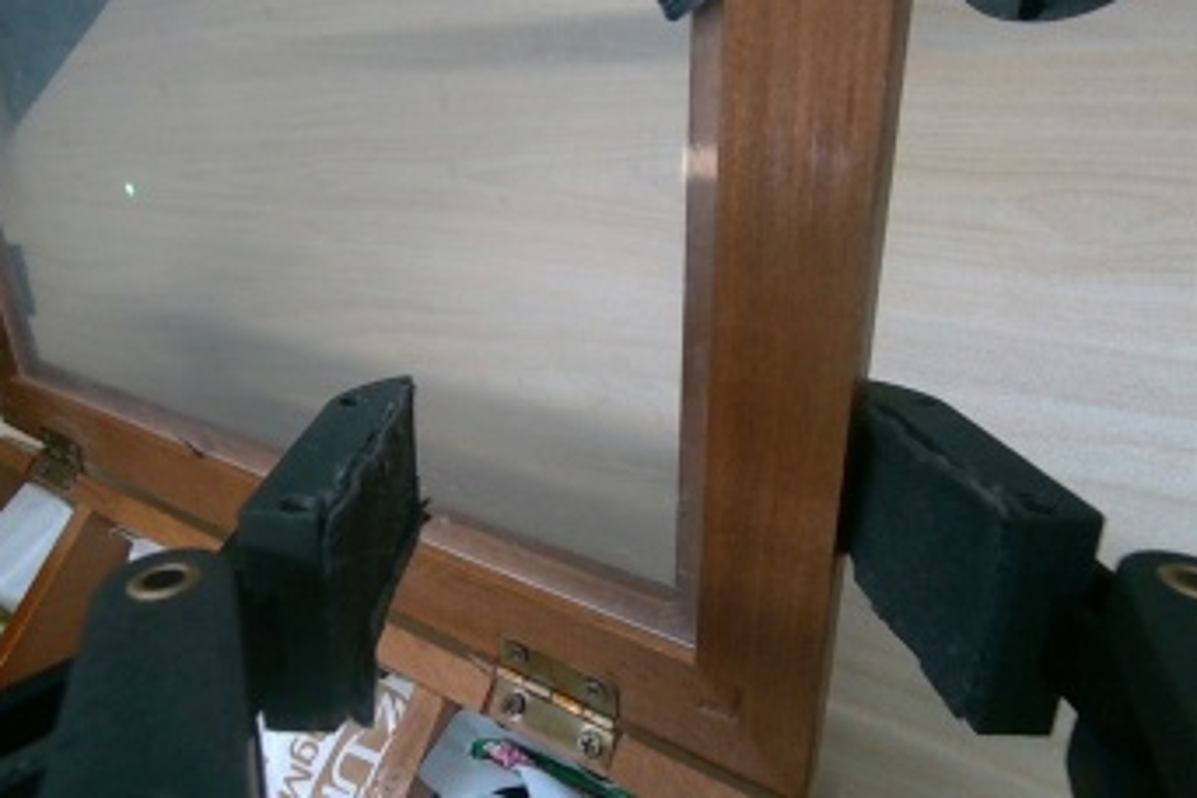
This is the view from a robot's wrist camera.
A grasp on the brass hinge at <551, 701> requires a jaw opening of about one centimetre.
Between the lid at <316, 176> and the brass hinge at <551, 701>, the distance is twenty-five centimetres.
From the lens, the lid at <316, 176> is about thirty-two centimetres away.
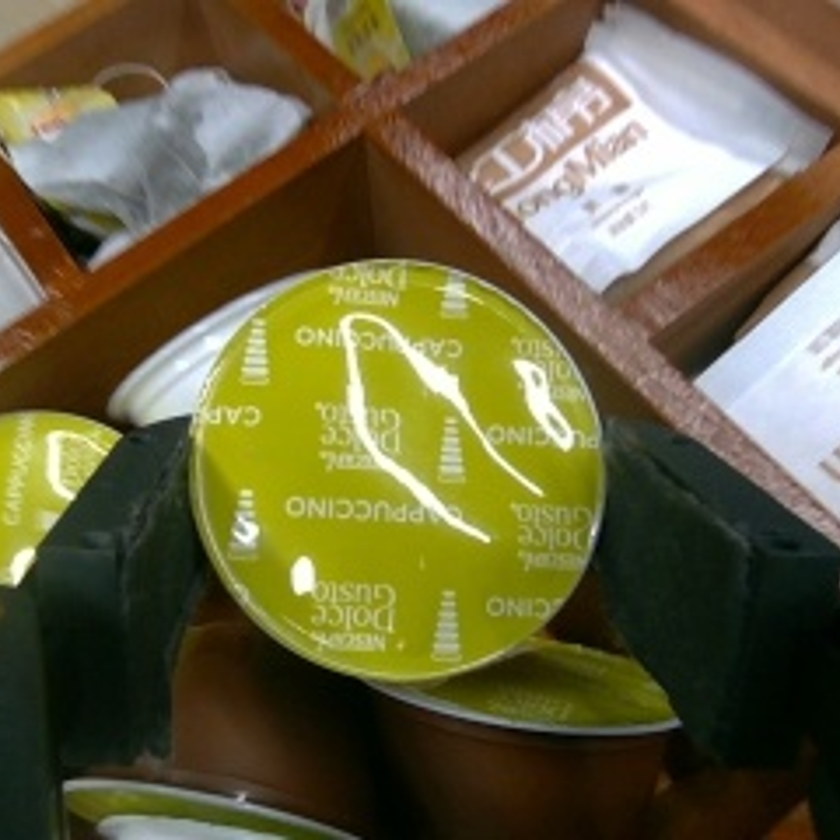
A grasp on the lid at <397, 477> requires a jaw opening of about five centimetres.
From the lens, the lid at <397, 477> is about nine centimetres away.
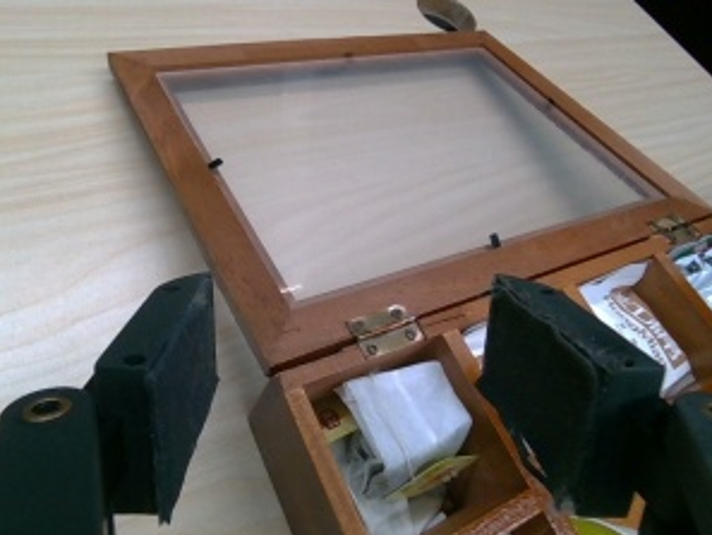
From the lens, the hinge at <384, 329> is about eighteen centimetres away.
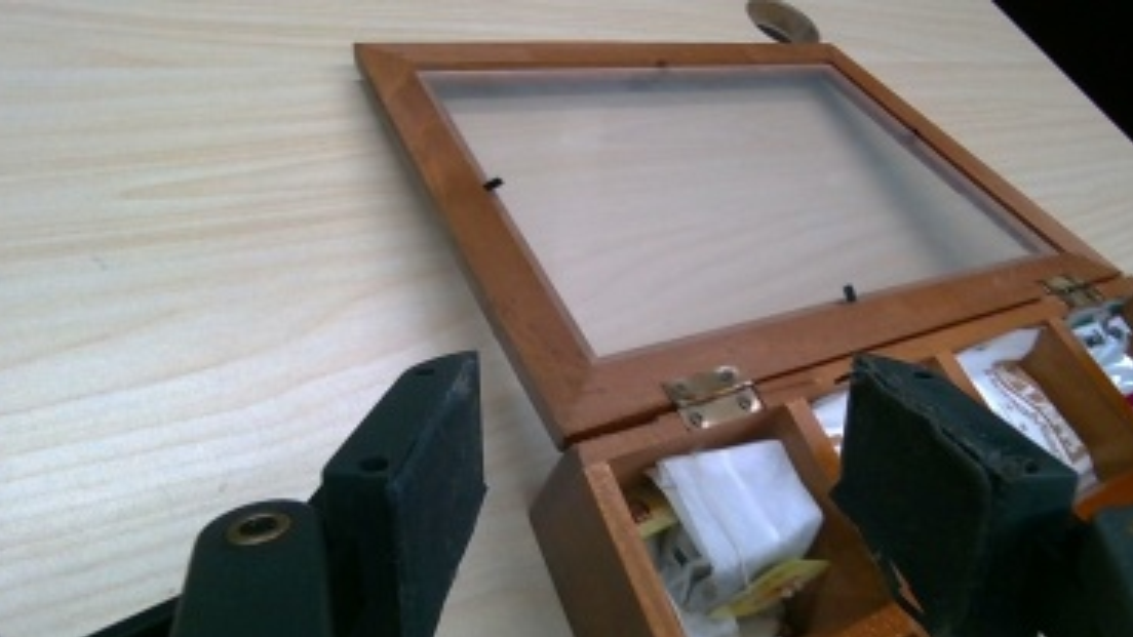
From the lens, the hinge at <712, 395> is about eighteen centimetres away.
